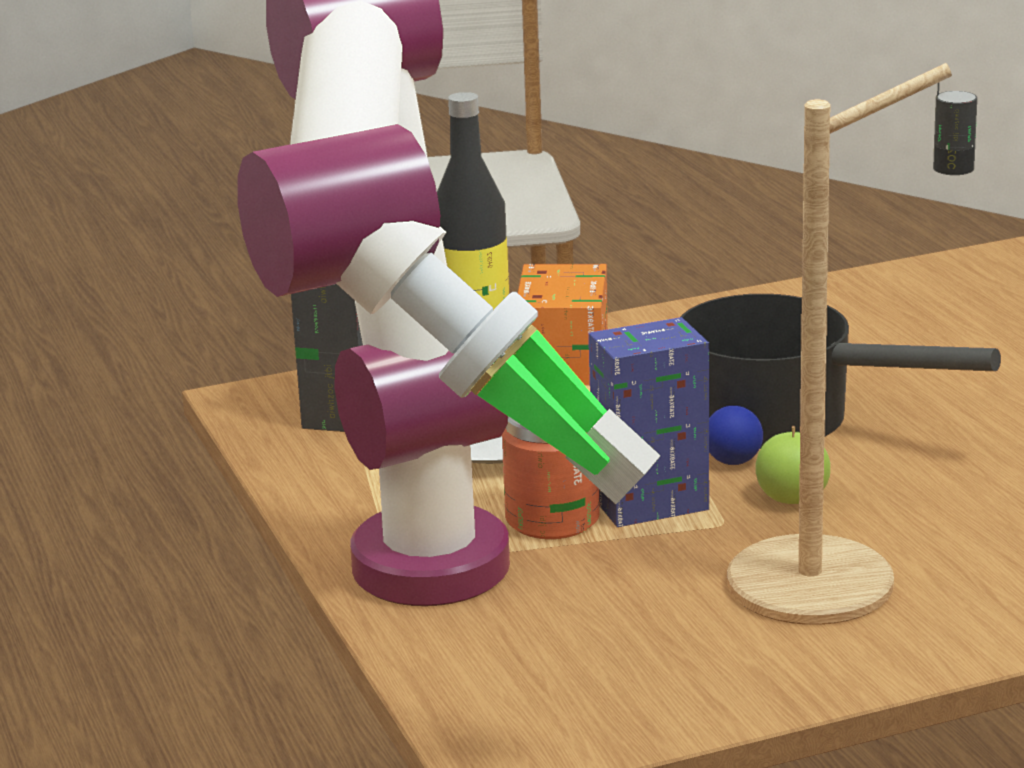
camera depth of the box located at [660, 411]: 7 feet.
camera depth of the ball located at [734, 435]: 7 feet.
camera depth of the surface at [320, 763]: 11 feet.
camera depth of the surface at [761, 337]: 8 feet.
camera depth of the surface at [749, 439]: 8 feet.
